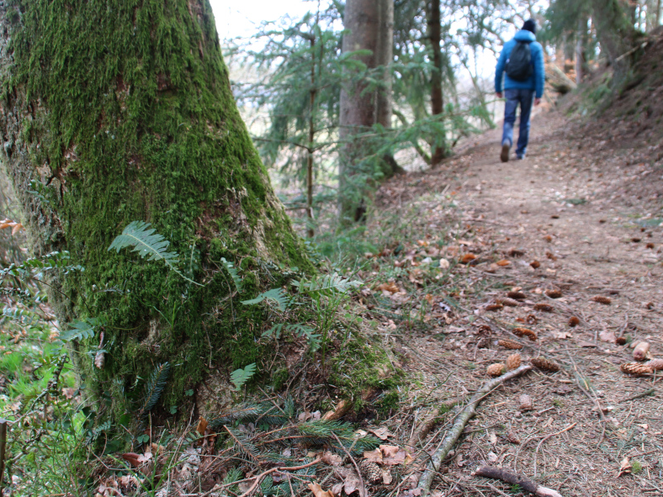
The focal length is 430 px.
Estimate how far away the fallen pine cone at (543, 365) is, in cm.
214.3
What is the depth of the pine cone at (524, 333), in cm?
249.9
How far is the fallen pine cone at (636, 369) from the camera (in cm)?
207.8
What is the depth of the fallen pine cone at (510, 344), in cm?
237.9
